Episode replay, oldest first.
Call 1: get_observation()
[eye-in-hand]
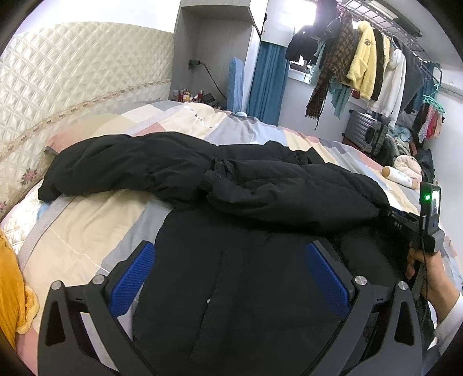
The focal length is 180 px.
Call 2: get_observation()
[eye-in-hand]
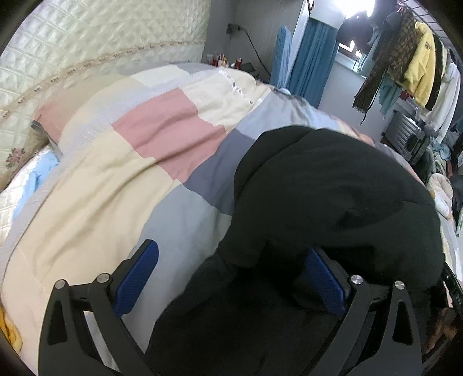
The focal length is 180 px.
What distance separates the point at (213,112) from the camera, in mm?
It's 375 millimetres away.
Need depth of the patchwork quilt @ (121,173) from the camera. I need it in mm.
208 millimetres from the camera.
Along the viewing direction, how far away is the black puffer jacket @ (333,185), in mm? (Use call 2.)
That's 116 millimetres.
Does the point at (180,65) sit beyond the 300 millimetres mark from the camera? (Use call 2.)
yes
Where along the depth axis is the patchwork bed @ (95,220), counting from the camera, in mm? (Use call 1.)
The patchwork bed @ (95,220) sits about 248 millimetres away.
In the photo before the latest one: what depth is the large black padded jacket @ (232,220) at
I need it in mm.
Close to 277 millimetres.
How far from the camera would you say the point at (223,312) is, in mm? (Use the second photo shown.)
119 millimetres or so.
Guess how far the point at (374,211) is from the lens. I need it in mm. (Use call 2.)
Looks like 92 millimetres.
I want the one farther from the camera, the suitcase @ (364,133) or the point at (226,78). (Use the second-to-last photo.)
The suitcase @ (364,133) is more distant.
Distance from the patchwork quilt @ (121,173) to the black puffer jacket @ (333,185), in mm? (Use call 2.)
Close to 240 millimetres.
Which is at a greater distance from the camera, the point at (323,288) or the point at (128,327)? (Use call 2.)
The point at (128,327).
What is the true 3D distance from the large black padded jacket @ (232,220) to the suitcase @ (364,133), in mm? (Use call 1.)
I get 2007 millimetres.
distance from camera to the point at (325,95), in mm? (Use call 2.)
I'd say 1565 millimetres.
